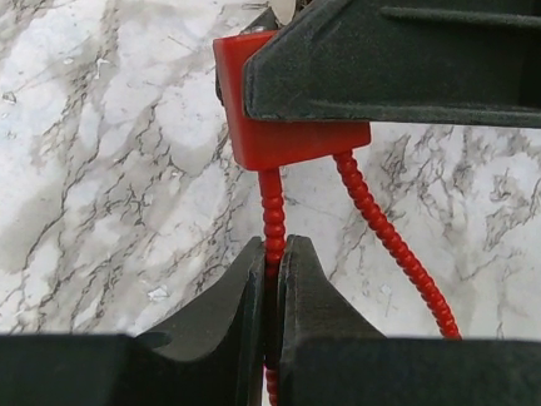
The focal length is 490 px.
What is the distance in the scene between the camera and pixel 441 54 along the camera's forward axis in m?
0.111

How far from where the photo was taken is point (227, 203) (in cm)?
30.6

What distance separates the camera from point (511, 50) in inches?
4.58

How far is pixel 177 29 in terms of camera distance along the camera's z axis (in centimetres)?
33.7

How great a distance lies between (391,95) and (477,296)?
0.263m

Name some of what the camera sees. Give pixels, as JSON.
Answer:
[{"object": "red beaded cable", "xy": [397, 244]}]

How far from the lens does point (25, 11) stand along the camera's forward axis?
12.33 inches

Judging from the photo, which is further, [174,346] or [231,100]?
[231,100]

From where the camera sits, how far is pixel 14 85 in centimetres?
29.6

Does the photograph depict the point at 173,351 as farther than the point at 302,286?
No

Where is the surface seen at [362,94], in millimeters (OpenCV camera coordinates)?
(21, -24, 108)

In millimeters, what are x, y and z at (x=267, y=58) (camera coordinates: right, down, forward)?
(-1, -29, 99)

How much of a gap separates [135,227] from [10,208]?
2.60 inches

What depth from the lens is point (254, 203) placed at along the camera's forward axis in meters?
0.311

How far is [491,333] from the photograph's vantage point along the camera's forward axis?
323mm

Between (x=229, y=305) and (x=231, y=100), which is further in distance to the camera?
(x=231, y=100)

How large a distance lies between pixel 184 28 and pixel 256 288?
280mm
